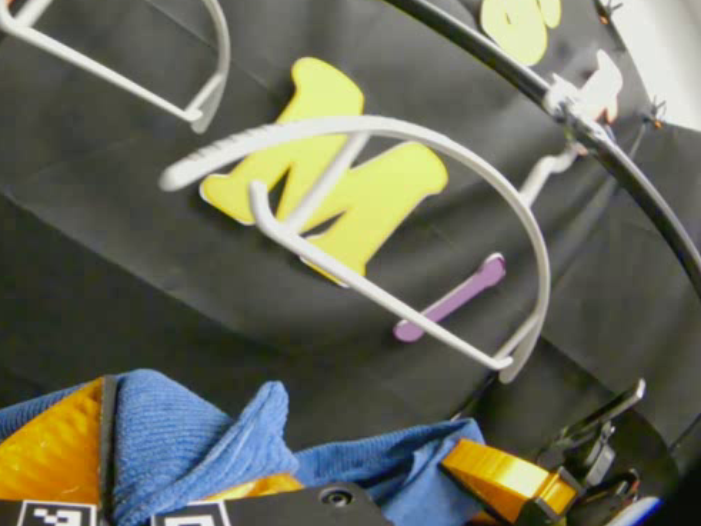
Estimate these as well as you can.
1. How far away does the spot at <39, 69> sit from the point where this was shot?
420 millimeters.
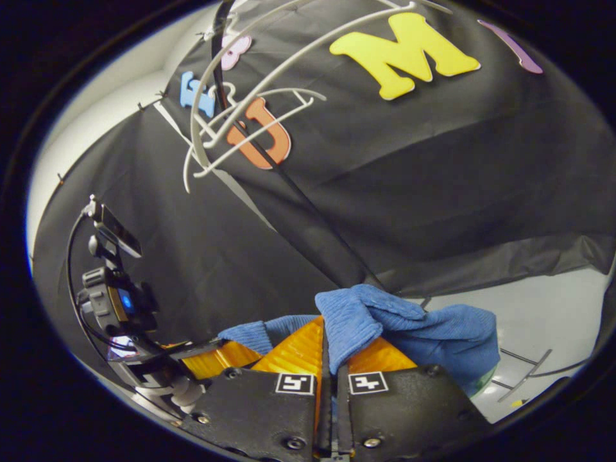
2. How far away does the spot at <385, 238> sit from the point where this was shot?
714 millimeters.
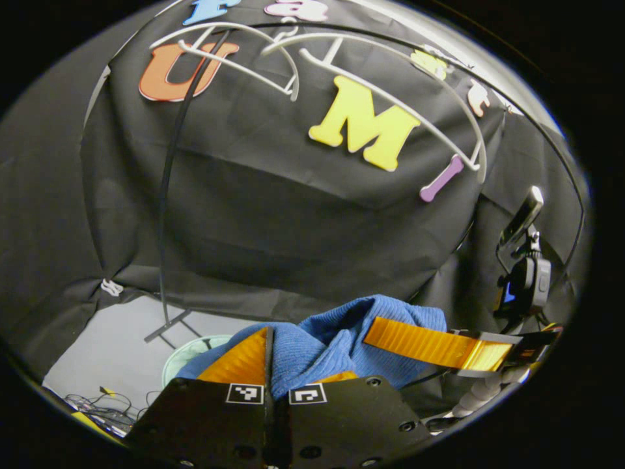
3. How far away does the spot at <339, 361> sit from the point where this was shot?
87 millimeters.
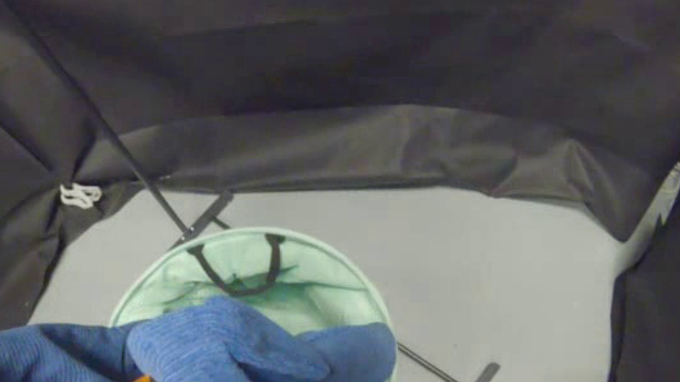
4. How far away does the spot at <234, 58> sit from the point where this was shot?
638 millimeters.
